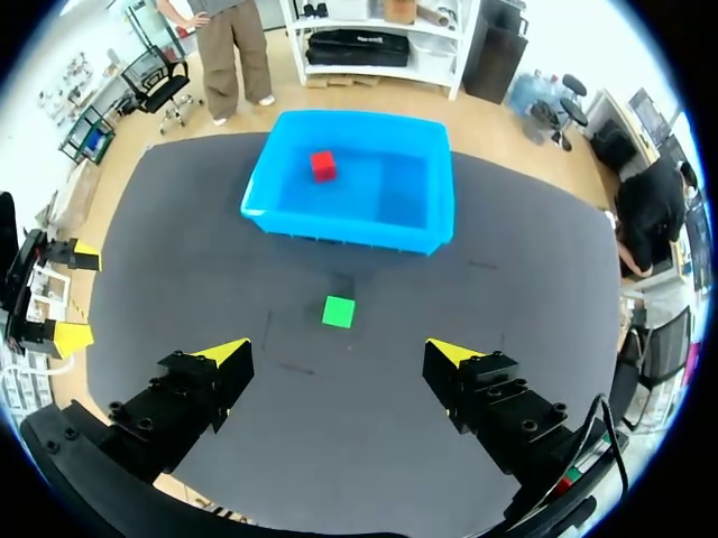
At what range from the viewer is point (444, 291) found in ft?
0.89

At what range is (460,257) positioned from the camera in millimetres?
281

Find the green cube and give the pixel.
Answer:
(339, 311)

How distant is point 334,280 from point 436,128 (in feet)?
0.77

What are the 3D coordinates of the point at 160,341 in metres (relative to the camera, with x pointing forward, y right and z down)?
(0.269, -0.287, 0.124)

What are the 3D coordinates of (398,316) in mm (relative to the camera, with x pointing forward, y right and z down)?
(269, 61, 65)

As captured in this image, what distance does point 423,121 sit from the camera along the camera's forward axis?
0.839ft

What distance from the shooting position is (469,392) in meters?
0.07

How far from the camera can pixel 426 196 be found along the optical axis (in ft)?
0.99

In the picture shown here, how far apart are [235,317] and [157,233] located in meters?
0.23

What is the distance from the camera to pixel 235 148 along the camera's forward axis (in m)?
0.36

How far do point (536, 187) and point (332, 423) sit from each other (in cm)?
48.1

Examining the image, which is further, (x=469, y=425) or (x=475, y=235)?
(x=475, y=235)

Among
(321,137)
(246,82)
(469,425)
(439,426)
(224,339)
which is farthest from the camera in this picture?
(246,82)

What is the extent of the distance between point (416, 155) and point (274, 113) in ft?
4.81

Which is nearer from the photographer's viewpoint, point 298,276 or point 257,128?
point 298,276

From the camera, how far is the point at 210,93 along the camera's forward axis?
1.02 metres

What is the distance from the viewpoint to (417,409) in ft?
0.77
